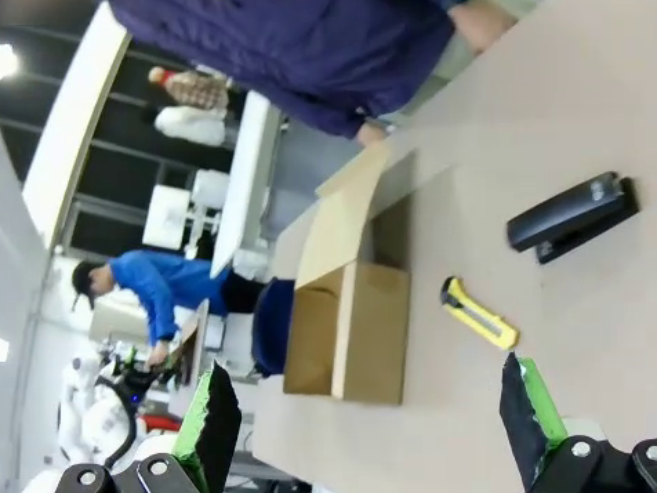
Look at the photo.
Prompt: What is the distance between the camera and the spot at (297, 246) in centimetres? Round it. Return JSON.
Response: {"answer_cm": 121}

Prompt: Could you work out the distance between the spot at (503, 148) and the spot at (540, 395) in centimetres? Round it. Return JSON.
Response: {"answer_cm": 48}

Prompt: Please determine how far apart the spot at (115, 234) and the spot at (195, 361) are. (in centimetres) Round it. Return JSON.
Response: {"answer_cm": 442}

Prompt: Where along the depth axis is the spot at (195, 361), counting from the camera in centimetres? Round it. Return JSON.
Response: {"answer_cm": 241}

Prompt: How far is the spot at (650, 112) away from the spot at (297, 246) in centimetres? Round it. Return JSON.
Response: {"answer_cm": 93}

